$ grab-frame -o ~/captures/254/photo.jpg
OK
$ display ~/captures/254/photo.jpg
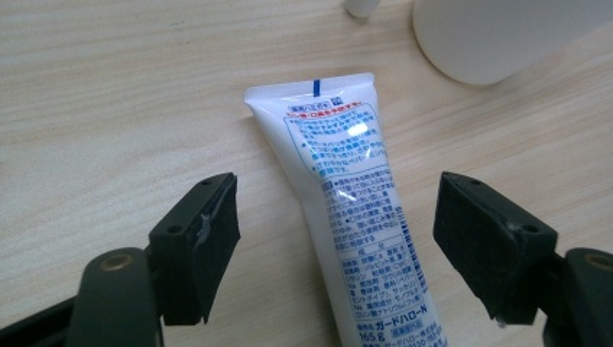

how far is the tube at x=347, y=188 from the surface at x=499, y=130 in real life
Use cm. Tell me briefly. Close to 11.7 centimetres.
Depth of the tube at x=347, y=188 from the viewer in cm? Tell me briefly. Depth: 11.4 centimetres.
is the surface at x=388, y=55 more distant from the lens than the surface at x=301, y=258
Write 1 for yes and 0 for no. 1
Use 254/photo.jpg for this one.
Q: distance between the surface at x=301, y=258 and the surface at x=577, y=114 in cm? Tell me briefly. Somewhere around 19.0 centimetres.
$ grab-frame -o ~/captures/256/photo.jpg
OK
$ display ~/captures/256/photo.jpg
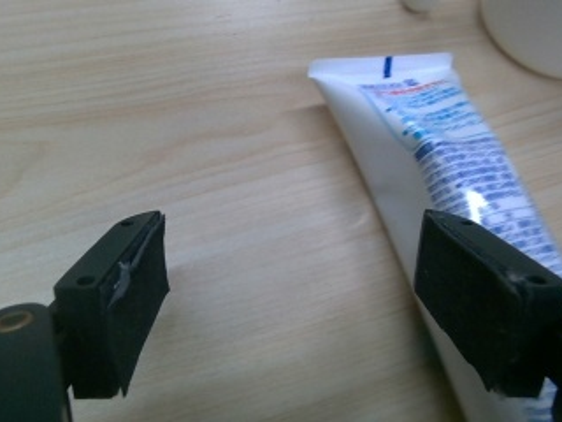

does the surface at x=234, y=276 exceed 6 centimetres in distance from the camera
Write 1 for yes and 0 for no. 1
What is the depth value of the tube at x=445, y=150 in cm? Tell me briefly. Somewhere near 11.5 centimetres.
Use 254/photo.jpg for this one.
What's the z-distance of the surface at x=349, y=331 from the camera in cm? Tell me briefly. The camera is 11.8 centimetres from the surface at x=349, y=331.
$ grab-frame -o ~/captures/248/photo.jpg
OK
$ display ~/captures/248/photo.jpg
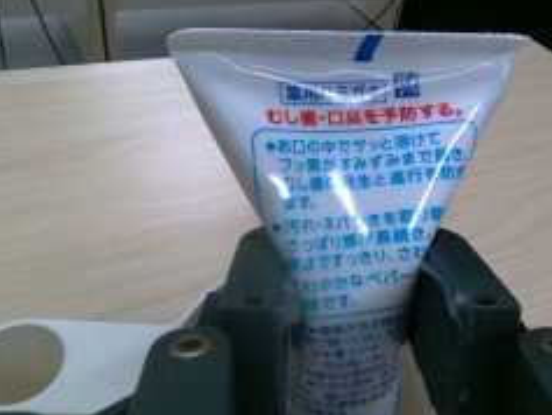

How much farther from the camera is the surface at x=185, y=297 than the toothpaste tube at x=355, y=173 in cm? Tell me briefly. The gap is 16.4 centimetres.
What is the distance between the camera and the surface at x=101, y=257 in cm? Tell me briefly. Approximately 25.7 centimetres.
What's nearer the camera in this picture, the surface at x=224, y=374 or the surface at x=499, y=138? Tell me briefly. Should be the surface at x=224, y=374.
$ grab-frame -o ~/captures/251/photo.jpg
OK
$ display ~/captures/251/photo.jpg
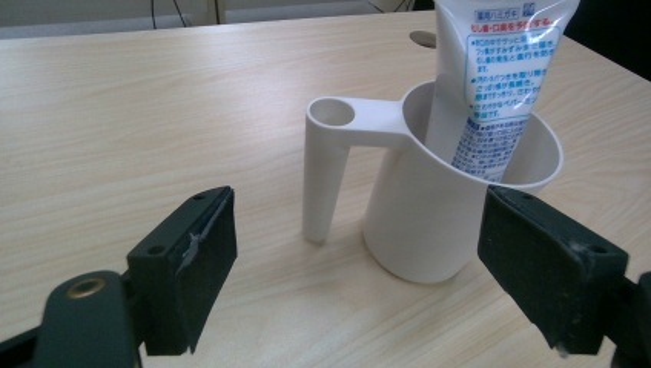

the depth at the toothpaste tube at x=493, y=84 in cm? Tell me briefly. 12.8 centimetres from the camera.
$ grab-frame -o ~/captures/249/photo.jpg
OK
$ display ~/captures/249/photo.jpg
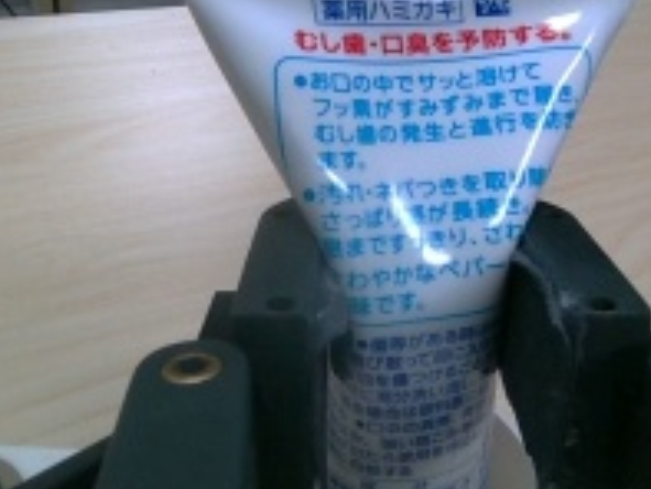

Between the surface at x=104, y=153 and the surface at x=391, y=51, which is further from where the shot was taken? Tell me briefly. Probably the surface at x=104, y=153.
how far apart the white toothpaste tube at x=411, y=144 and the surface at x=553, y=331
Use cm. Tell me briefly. Around 2.6 centimetres, point to point.
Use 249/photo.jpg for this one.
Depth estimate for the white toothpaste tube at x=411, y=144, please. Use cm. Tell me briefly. About 8.1 centimetres.
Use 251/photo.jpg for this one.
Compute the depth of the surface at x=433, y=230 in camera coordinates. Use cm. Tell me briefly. 16.1 centimetres.
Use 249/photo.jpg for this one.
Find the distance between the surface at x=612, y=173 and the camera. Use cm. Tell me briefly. 37.6 centimetres, roughly.
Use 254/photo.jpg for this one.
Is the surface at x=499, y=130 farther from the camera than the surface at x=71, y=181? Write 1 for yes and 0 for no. 1
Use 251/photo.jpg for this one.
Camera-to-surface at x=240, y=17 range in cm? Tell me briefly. The surface at x=240, y=17 sits about 138.4 centimetres away.
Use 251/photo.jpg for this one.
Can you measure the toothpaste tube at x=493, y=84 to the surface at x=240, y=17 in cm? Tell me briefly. About 147.9 centimetres apart.
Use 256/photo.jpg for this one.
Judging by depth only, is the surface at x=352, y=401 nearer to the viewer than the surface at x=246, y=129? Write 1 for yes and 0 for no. 1
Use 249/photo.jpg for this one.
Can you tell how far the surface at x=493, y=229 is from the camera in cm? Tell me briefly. 8.4 centimetres.
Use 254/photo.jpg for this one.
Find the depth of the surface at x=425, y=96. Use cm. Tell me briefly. 17.0 centimetres, roughly.
